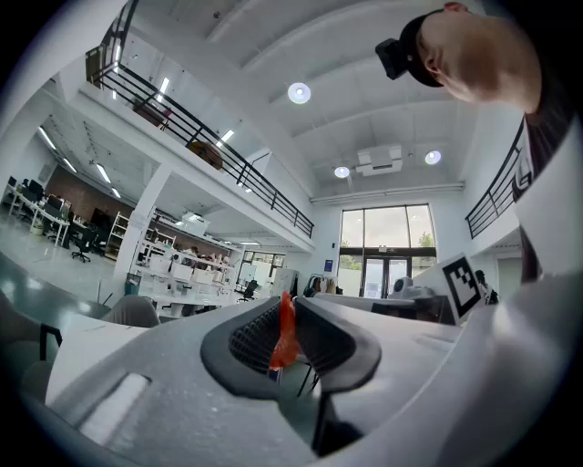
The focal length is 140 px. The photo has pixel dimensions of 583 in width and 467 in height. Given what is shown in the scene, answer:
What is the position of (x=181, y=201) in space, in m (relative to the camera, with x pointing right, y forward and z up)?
(-3.097, 3.336, 0.873)

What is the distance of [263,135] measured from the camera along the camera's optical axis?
3.809 m

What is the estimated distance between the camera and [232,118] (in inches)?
154.90

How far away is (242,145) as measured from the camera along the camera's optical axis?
16.428ft

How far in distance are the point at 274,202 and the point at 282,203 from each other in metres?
0.615

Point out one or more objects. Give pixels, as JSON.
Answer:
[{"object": "shrimp", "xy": [285, 330]}]

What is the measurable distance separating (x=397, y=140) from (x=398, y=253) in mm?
3956

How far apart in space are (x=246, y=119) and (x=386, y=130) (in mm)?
4478

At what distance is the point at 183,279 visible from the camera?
192.7 centimetres

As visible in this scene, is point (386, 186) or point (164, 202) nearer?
point (164, 202)

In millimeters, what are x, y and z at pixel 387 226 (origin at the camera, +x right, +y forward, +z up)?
(3758, 4609, 180)

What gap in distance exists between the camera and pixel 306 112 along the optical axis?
12.234 feet

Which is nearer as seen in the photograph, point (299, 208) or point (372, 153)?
point (372, 153)

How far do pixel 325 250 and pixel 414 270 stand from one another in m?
3.353

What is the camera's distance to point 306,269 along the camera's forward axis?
5.538 m

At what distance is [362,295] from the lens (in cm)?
425.4

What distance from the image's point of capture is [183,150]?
6.048 ft

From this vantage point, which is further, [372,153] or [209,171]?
[372,153]
